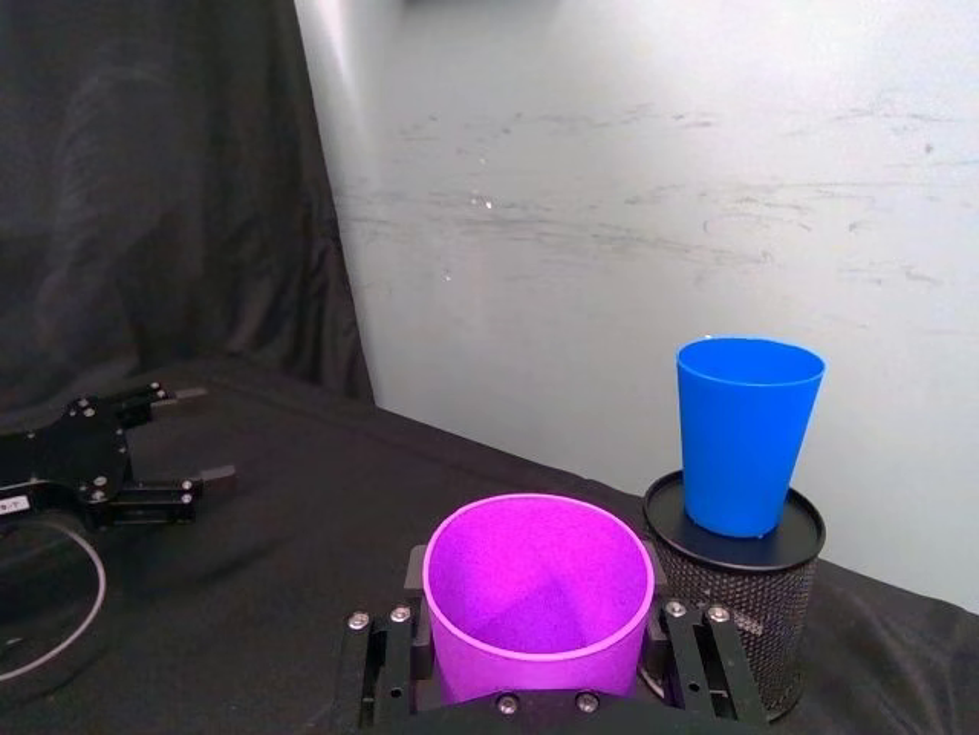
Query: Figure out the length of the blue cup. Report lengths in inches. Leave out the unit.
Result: 3.9
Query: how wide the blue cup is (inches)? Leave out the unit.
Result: 2.0
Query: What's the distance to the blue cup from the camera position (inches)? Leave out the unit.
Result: 9.8
